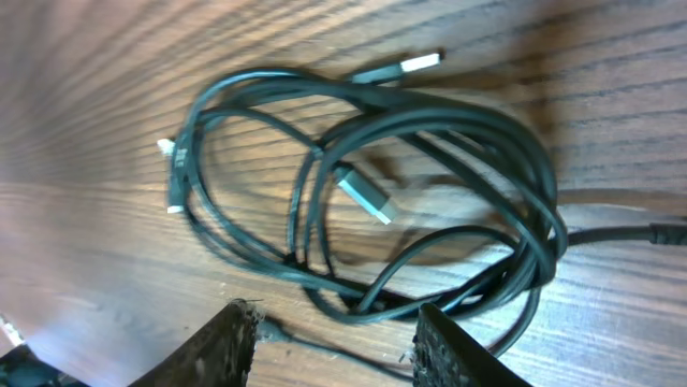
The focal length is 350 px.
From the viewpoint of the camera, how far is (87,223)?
317 millimetres

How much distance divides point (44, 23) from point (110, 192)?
121 millimetres

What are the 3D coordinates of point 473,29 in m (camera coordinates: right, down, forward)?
(0.045, -0.054, 0.116)

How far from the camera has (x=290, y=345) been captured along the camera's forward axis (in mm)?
263

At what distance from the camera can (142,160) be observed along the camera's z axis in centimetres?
23.4

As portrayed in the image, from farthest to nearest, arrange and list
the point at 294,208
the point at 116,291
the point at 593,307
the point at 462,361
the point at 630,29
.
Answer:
the point at 116,291 → the point at 294,208 → the point at 593,307 → the point at 630,29 → the point at 462,361

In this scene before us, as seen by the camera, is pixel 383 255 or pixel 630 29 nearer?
pixel 630 29

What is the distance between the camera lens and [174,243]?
0.266m

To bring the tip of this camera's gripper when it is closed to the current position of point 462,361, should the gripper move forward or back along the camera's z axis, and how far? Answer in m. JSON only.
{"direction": "back", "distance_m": 0.031}

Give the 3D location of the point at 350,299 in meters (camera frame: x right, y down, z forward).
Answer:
(0.005, 0.060, 0.193)

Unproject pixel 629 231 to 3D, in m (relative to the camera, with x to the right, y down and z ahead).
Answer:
(0.104, 0.014, 0.124)

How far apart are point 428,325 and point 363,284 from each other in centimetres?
11.1

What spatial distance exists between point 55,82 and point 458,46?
26.2 cm

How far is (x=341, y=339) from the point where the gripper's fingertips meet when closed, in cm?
15.0

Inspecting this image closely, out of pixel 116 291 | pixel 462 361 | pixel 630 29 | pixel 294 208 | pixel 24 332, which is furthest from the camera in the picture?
pixel 24 332

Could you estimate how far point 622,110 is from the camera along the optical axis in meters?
0.109

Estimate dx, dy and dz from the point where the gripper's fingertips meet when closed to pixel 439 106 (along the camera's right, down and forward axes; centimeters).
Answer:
(3.5, -6.4, 2.7)

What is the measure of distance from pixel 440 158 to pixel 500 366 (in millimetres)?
84

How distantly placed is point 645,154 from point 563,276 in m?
0.058

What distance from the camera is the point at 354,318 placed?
0.185 meters

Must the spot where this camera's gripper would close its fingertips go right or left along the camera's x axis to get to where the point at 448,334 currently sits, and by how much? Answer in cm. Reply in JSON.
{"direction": "right", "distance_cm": 2.3}

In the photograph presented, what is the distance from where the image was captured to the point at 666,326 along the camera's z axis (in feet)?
0.444

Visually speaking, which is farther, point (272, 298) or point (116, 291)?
point (116, 291)

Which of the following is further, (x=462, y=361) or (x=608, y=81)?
(x=608, y=81)

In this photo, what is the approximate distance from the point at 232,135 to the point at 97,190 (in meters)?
0.170

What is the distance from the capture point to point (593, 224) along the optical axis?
0.129 metres

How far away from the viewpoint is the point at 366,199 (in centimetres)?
15.3
